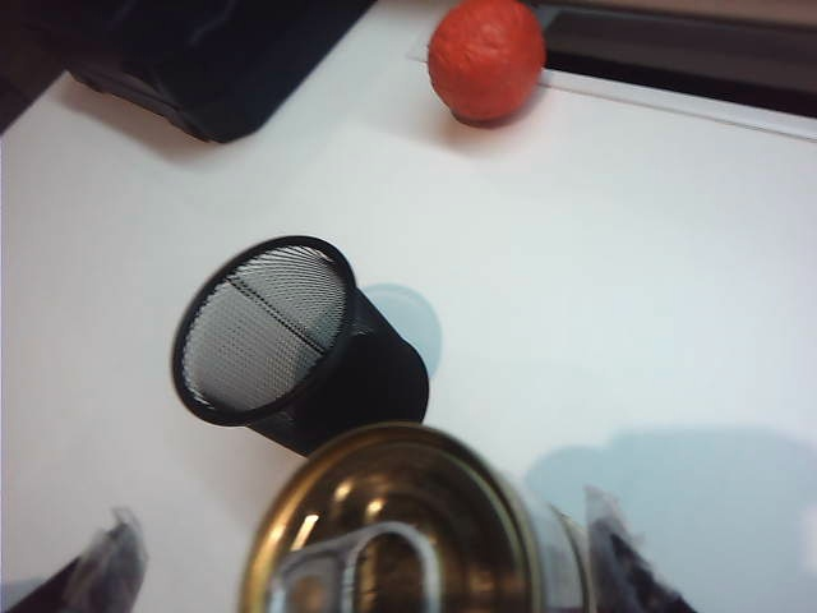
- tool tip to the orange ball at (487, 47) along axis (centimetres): 31.2
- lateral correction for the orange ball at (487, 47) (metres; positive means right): +0.044
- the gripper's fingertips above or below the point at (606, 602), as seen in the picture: above
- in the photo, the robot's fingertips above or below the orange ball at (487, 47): below
